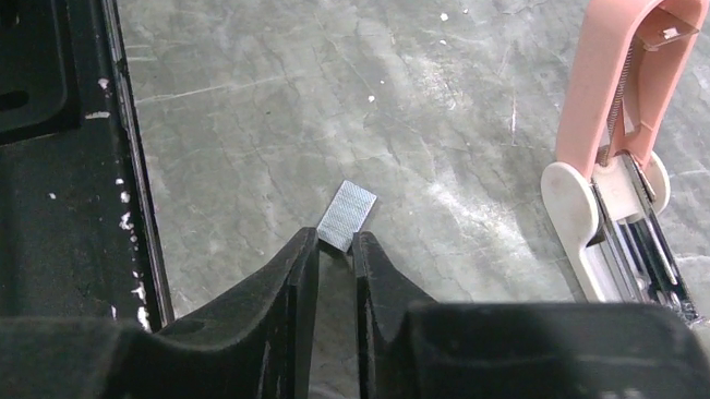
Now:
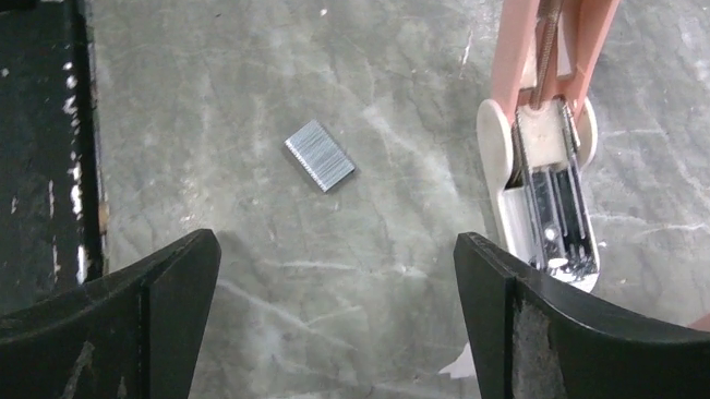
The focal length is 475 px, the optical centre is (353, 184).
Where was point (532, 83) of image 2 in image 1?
[603, 143]
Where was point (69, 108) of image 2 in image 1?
[126, 224]
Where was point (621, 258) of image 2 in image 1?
[703, 298]
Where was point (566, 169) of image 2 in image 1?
[643, 219]
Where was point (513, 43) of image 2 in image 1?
[588, 109]
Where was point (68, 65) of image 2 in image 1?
[119, 181]
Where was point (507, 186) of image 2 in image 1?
[590, 243]
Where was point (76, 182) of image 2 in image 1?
[142, 303]
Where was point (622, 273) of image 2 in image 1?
[707, 312]
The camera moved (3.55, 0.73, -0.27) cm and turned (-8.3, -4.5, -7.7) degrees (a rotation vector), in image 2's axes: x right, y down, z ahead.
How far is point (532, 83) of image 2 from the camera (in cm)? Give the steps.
In image 1: (603, 143)
Lens distortion: small
With the camera's turn undone = (603, 143) rotated by (8.3, 4.5, 7.7) degrees = (666, 108)
Parallax in x = 666 - 532 = 134 px
Pixels from centre = 666 - 353 = 313 px
Depth = (focal length * move right - pixels from centre * move ahead) / parallax = (475 * 3.55 - 313 * (-0.27)) / 134 = (1686.25 - (-84.51)) / 134 = 1770.76 / 134 = 13.2 cm
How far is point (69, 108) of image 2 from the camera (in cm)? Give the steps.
In image 1: (126, 224)
Lens distortion: small
With the camera's turn undone = (126, 224) rotated by (8.3, 4.5, 7.7) degrees = (171, 128)
Parallax in x = 171 - 69 = 102 px
Pixels from centre = 171 - 353 = -182 px
Depth = (focal length * move right - pixels from centre * move ahead) / parallax = (475 * 3.55 - (-182) * (-0.27)) / 102 = (1686.25 - 49.14) / 102 = 1637.11 / 102 = 16.1 cm
